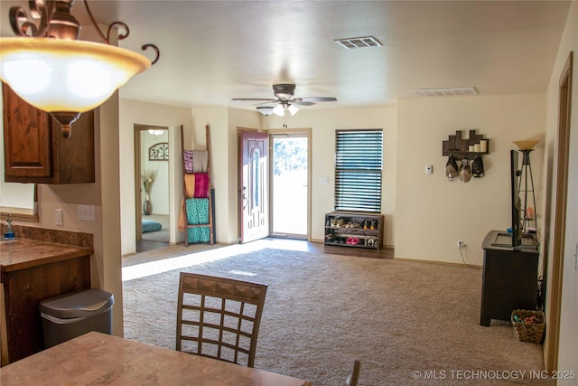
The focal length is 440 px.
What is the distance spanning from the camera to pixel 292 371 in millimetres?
3117

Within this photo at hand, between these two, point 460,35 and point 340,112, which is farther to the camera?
point 340,112

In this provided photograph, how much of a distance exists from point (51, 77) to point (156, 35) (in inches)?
88.5

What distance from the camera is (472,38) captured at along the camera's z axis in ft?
10.5

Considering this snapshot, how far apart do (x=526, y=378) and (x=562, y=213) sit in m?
1.19

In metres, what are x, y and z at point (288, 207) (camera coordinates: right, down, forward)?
(-0.01, 0.28, 8.51)

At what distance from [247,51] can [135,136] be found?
4.40 metres

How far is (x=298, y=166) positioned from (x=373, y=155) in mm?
1497

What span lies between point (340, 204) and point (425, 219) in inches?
72.7

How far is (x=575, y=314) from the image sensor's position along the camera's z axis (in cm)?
187

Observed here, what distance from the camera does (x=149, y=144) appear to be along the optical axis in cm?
1034

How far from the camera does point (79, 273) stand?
2.98 m

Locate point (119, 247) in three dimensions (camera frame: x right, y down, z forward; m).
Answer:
(-1.19, 0.38, 3.08)

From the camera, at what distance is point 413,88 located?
5.44 metres

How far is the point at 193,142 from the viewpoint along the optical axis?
7738 millimetres

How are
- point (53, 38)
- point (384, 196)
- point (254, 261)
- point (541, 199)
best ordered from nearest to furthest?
point (53, 38), point (541, 199), point (254, 261), point (384, 196)

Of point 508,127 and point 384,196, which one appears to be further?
point 384,196

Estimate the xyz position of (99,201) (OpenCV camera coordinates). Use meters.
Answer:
(-1.27, 0.05, 2.94)

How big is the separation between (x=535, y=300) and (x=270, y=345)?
2.35 metres

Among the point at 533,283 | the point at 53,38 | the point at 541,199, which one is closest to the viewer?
the point at 53,38

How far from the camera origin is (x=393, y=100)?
21.7 ft

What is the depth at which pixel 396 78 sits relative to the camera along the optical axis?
477cm

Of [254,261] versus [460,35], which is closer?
[460,35]
